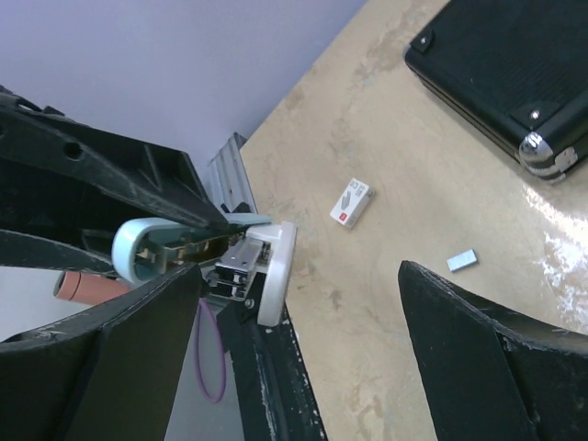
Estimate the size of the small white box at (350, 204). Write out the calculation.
True size ~ 5.4 cm
Endpoints: (339, 222), (365, 183)
Size in the image = sqrt((365 - 339)**2 + (222 - 183)**2) = 47 px
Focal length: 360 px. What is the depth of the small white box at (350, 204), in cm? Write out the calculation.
Depth = focal length * true size / size in the image = 360 * 5.4 / 47 = 41.4 cm
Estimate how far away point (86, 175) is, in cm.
17.1
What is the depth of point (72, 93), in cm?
58.7
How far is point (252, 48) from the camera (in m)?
0.615
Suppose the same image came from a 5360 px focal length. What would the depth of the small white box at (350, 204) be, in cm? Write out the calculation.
Depth = focal length * true size / size in the image = 5360 * 5.4 / 47 = 615.8 cm
